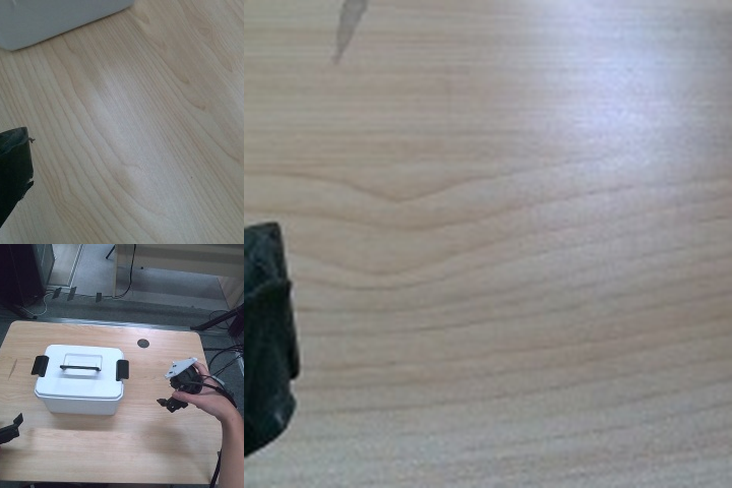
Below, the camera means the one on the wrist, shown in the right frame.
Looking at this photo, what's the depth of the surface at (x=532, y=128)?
19.7 cm

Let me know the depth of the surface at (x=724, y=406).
13.4 cm

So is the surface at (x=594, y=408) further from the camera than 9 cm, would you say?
yes

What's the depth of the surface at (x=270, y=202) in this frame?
17.4 cm

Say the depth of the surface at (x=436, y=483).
12.4 cm

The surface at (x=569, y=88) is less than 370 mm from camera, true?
yes

